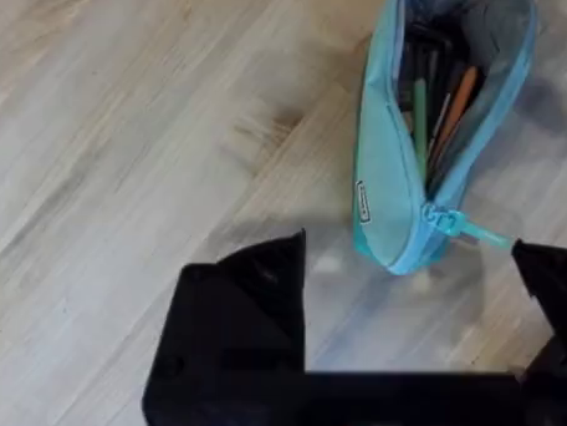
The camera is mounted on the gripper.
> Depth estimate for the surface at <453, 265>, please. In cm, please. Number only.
39.1
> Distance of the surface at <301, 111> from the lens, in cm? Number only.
41.4
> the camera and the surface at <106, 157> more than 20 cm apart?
yep
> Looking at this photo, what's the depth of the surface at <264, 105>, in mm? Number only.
418
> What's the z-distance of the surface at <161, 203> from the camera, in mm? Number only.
420
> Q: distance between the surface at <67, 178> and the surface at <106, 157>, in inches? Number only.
1.6
